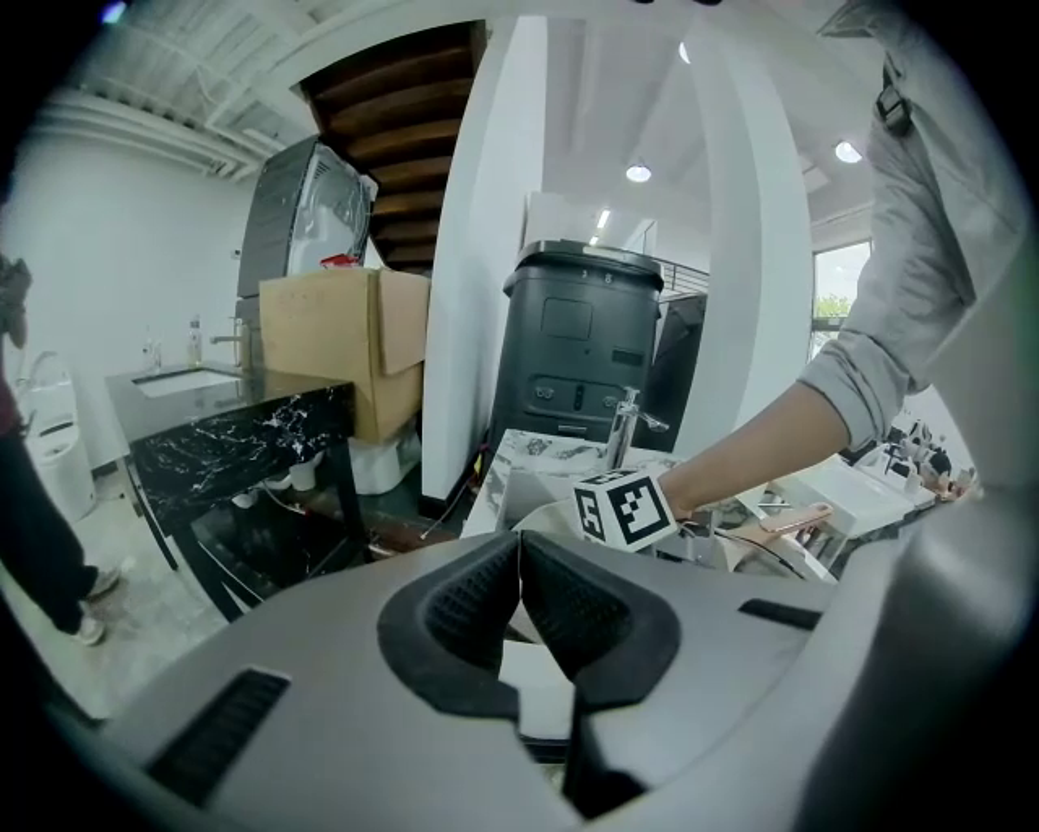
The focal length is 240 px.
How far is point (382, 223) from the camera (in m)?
1.86
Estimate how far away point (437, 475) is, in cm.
86.9
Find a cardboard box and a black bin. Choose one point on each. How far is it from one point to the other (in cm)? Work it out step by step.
Cardboard box: at (341, 351), depth ≈ 55.3 cm
Black bin: at (593, 351), depth ≈ 79.9 cm
Offset across the image ≈ 71.7 cm
Depth offset = 79.9 - 55.3 = 24.6 cm
Straight-line distance = sqrt(offset across the image^2 + depth offset^2) = sqrt(71.7^2 + 24.6^2) = 75.8 cm
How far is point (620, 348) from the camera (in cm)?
79.7
